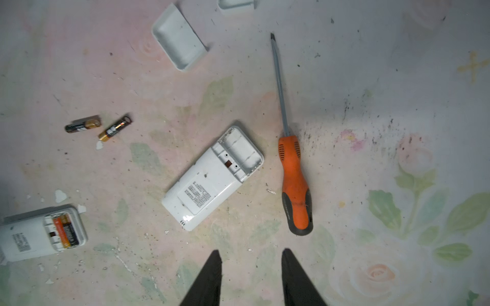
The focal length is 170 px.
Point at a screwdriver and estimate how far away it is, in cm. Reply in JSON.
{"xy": [296, 195], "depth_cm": 17.7}
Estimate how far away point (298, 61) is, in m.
0.183
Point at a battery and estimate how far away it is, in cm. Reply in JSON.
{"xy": [124, 121], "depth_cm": 20.8}
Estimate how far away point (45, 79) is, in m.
0.220
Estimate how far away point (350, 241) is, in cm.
20.7
